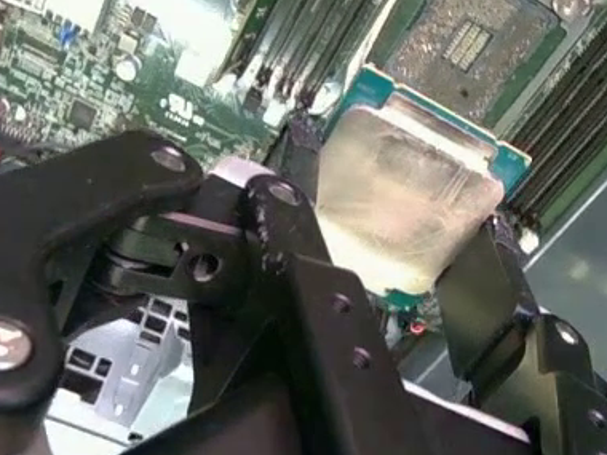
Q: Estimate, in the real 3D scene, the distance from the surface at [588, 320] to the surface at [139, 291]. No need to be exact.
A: 0.22 metres
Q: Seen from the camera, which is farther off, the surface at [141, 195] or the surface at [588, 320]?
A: The surface at [588, 320]
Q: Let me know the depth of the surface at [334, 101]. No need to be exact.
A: 0.28 metres
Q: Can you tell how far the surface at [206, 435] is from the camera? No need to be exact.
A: 0.07 metres
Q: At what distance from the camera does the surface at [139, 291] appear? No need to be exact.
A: 0.10 metres
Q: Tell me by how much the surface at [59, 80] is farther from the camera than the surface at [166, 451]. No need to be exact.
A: 0.22 metres
